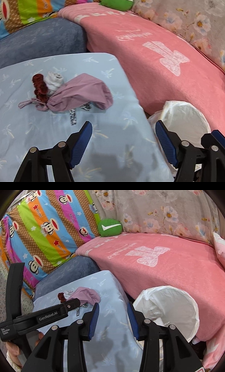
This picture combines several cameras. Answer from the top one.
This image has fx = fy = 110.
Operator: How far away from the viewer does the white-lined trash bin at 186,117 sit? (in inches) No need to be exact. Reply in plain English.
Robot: From the viewpoint of this photo, the white-lined trash bin at 186,117 is 14 inches away.
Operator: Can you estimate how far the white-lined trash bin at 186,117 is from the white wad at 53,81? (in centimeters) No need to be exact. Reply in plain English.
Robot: Taking depth into account, the white wad at 53,81 and the white-lined trash bin at 186,117 are 48 centimeters apart.
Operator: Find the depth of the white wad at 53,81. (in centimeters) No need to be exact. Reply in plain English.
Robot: In this image, the depth of the white wad at 53,81 is roughly 25 centimeters.
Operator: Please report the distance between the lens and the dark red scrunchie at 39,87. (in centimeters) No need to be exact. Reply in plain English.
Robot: From where the picture was taken, the dark red scrunchie at 39,87 is about 22 centimeters away.
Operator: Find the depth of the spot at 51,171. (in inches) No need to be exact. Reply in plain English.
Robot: The spot at 51,171 sits 6 inches from the camera.
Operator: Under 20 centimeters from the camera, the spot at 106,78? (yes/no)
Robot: no
